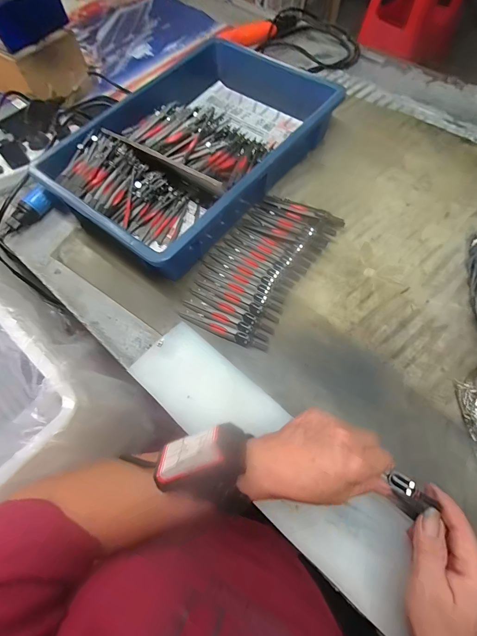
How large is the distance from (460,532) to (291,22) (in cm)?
95.5

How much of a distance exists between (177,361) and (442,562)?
30.1 cm

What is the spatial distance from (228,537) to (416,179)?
1.853 feet

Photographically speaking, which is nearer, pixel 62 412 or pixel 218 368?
pixel 62 412

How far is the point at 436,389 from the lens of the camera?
14.55 inches

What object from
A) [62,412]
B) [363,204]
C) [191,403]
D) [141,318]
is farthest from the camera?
[363,204]

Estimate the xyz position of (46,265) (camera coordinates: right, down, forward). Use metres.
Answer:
(-0.290, -0.079, 0.473)

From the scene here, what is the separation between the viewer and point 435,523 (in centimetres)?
24.8

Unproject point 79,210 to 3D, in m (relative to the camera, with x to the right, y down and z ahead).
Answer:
(-0.216, -0.146, 0.425)

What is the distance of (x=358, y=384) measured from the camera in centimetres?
37.8

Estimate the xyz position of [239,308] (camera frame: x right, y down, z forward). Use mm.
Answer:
(1, -12, 418)

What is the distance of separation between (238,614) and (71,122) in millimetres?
695

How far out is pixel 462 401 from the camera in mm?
355

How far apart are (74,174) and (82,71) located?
0.323 m

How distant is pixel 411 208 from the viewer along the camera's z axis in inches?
19.13

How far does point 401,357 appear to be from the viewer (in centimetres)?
38.9

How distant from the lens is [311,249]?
1.468 ft

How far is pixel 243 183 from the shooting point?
1.394ft

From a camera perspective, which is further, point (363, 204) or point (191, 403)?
point (363, 204)

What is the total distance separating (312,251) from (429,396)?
0.236 meters

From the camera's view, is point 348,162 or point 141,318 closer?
point 141,318

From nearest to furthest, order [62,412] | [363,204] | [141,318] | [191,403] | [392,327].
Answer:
1. [62,412]
2. [191,403]
3. [392,327]
4. [141,318]
5. [363,204]

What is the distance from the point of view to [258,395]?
14.72 inches
